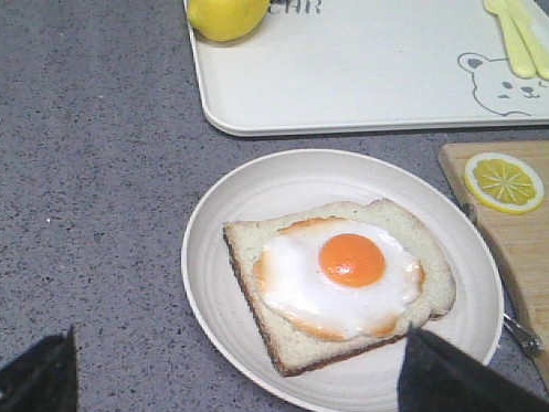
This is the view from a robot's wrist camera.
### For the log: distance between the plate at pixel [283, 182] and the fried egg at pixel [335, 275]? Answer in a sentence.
I'd say 3.7 in.

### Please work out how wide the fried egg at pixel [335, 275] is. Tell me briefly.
Around 3.5 in across.

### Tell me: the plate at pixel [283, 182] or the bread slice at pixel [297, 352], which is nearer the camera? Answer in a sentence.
The bread slice is nearer.

